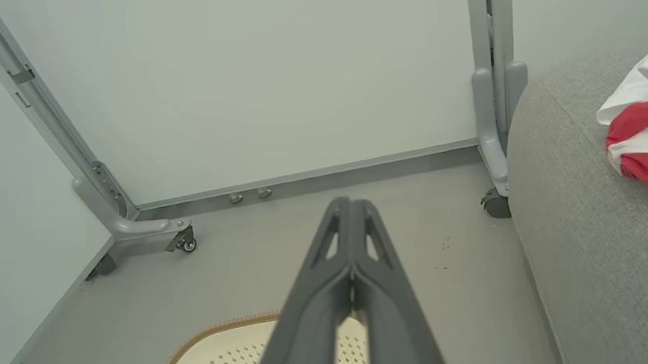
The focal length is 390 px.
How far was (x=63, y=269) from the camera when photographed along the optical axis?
33.02 inches

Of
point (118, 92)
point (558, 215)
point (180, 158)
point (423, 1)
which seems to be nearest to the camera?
point (558, 215)

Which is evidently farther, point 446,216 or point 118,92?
point 118,92

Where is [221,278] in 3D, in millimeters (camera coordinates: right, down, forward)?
(-224, 212, 855)

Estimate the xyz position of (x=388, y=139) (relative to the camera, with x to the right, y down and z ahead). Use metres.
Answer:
(0.147, -0.097, 0.880)

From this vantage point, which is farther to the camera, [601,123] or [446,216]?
[446,216]

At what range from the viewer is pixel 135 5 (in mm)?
778

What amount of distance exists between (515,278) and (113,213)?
0.902 m

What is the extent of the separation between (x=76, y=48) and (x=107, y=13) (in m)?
0.121

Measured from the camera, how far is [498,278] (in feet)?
2.068

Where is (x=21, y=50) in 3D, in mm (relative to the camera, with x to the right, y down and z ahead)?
(-672, -292, 859)

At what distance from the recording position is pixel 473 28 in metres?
0.725

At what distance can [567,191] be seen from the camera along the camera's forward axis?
351 millimetres

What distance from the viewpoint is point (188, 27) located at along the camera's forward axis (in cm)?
79.3

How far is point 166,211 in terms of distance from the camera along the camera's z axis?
1.118 m

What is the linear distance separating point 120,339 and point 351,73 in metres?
0.729

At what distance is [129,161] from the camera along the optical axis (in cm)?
100.9

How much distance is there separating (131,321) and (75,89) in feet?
1.789

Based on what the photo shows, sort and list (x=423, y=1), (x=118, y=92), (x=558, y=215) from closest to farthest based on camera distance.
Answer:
(x=558, y=215), (x=423, y=1), (x=118, y=92)

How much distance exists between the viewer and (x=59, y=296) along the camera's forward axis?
82.2cm

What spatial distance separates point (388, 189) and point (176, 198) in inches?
22.50

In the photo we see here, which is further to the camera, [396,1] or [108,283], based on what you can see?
[108,283]

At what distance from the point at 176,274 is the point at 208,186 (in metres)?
0.235
